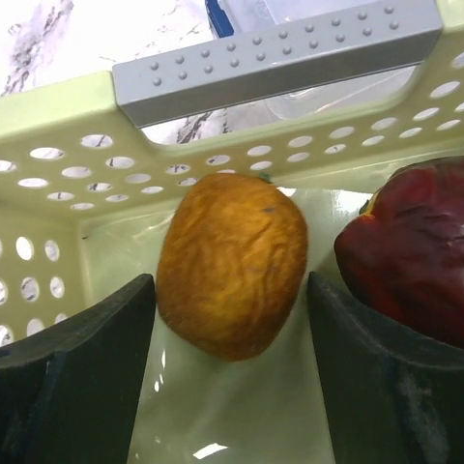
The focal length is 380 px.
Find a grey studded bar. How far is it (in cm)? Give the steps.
Pixel: (277, 53)
Opposite edges: (115, 98), (440, 22)
Span in the image = sqrt((440 - 115)^2 + (98 - 22)^2) = 334 px
Physical span: about 7.8 cm
Depth = focal length * physical span / span in the image = 380 * 7.8 / 334 = 8.9 cm
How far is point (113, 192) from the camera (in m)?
0.146
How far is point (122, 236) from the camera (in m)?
0.171
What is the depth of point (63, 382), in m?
0.075
